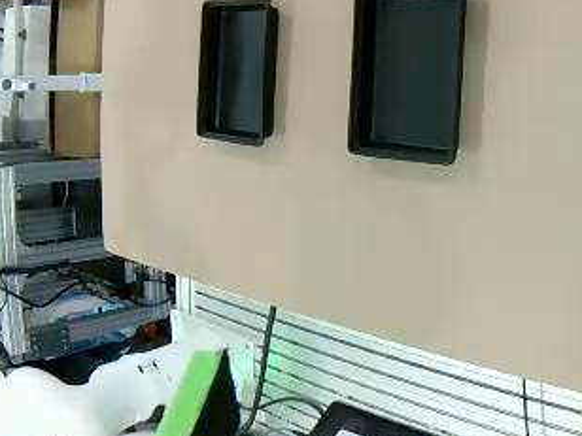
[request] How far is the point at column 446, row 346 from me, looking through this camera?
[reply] 72.8 cm.
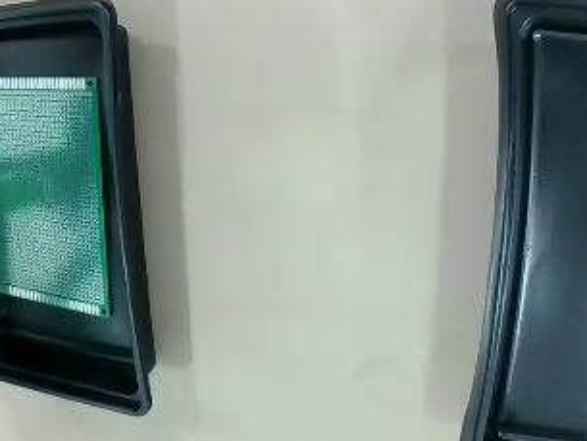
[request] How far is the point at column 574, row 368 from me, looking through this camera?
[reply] 26.0 cm.
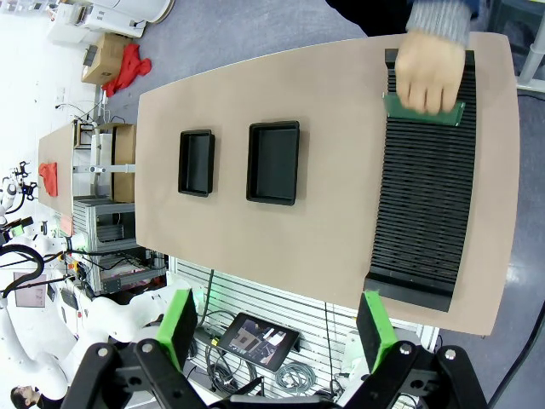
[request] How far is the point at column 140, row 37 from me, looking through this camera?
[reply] 258.8 cm.
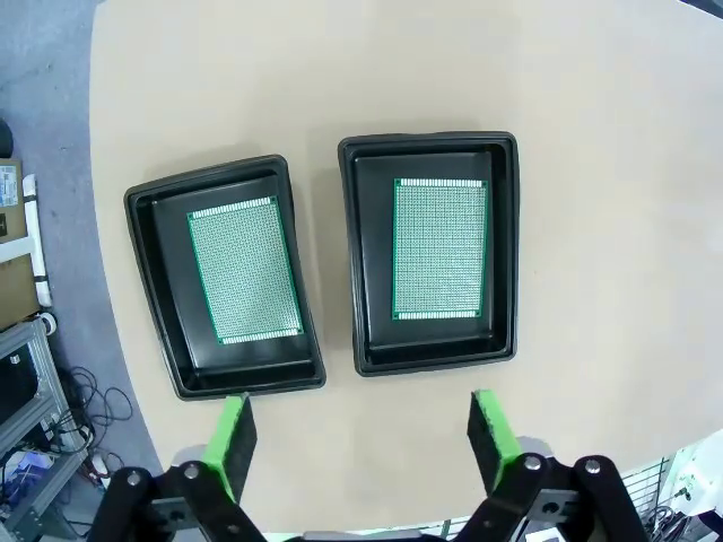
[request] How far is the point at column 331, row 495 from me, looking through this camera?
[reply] 39.7 cm.
